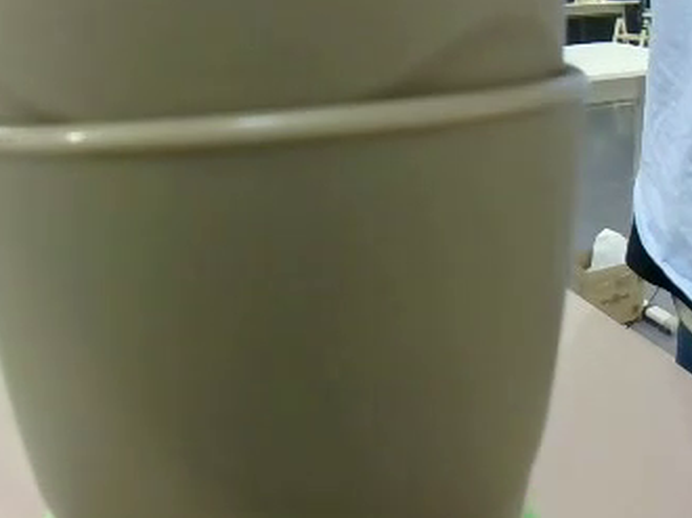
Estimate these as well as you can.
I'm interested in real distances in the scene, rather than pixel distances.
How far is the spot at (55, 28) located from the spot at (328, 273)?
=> 31 mm.
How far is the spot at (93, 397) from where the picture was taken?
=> 72 mm.
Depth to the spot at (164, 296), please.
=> 66 mm.
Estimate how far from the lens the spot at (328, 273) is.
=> 66 mm.
